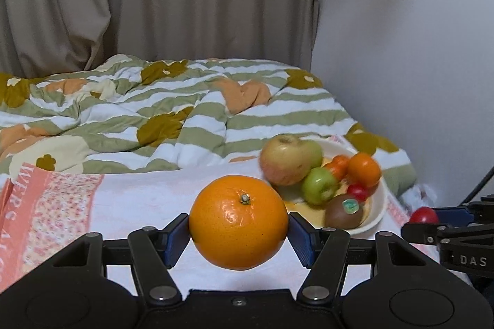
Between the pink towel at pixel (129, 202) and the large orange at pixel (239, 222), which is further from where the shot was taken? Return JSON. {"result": "pink towel"}
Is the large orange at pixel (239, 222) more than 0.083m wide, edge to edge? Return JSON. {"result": false}
